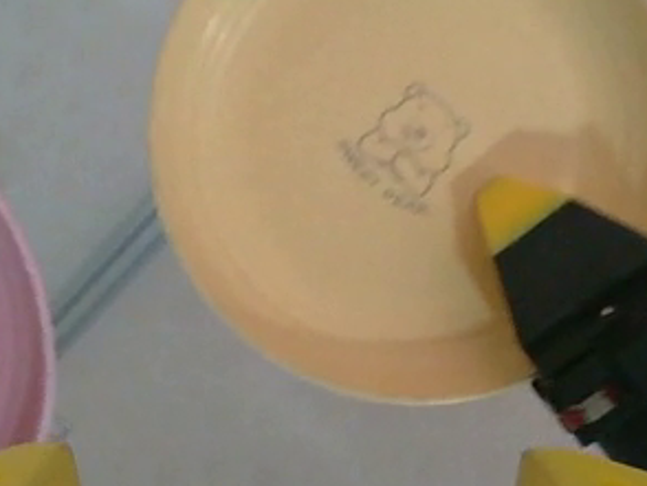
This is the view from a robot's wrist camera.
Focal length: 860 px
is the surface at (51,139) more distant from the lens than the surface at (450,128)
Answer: yes
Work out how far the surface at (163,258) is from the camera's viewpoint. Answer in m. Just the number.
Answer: 0.830
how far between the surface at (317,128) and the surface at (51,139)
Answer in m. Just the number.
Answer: 0.391
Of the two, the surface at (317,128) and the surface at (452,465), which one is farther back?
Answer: surface at (452,465)
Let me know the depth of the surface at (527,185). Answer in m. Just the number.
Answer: 0.326
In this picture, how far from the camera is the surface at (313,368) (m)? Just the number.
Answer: 0.326
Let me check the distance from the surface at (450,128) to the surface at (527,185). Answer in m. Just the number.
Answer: 0.038
